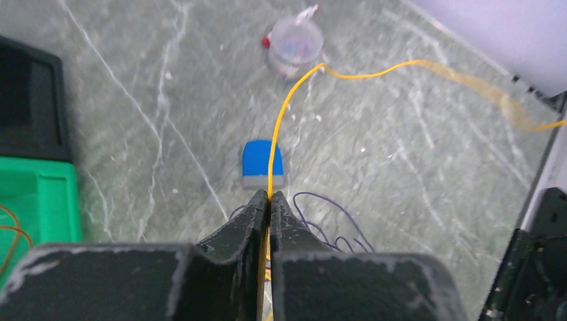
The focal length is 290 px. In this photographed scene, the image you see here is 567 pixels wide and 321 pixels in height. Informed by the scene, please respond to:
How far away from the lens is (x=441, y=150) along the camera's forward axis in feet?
1.236

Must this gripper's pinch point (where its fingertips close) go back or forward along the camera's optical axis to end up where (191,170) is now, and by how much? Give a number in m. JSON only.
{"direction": "forward", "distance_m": 0.165}

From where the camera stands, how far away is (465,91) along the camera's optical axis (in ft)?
1.364

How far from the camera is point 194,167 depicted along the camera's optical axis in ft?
1.037

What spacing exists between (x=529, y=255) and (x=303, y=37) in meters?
0.371

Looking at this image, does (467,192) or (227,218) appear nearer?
(227,218)

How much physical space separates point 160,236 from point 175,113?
0.452ft

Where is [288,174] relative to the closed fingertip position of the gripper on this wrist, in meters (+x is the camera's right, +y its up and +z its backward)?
(0.013, 0.003, -0.182)

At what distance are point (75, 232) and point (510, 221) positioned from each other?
1.582ft

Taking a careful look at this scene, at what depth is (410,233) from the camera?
13.15 inches

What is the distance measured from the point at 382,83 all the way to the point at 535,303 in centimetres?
31.4

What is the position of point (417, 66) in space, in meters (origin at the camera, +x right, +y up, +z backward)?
(0.195, 0.139, -0.415)

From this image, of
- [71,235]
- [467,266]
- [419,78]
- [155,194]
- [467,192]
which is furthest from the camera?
[419,78]

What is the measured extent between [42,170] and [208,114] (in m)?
0.165

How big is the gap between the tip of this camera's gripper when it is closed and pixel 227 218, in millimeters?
170

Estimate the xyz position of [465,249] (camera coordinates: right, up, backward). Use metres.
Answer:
(0.216, -0.104, -0.339)

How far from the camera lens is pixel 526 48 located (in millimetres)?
445

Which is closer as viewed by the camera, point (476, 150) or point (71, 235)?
point (71, 235)

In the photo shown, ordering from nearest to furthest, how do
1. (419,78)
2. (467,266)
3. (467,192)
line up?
(467,266) < (467,192) < (419,78)

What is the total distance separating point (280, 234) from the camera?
88mm

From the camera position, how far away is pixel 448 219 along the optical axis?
34.8 cm

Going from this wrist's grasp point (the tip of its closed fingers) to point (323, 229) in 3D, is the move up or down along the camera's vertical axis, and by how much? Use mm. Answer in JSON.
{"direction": "down", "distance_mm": 56}

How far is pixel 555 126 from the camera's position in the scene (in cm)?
42.4

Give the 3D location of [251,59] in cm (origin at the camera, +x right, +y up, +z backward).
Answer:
(-4.0, 13.2, -37.2)

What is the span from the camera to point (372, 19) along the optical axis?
1.407 ft

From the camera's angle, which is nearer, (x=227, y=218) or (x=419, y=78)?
(x=227, y=218)

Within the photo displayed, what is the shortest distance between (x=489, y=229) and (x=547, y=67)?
296 millimetres
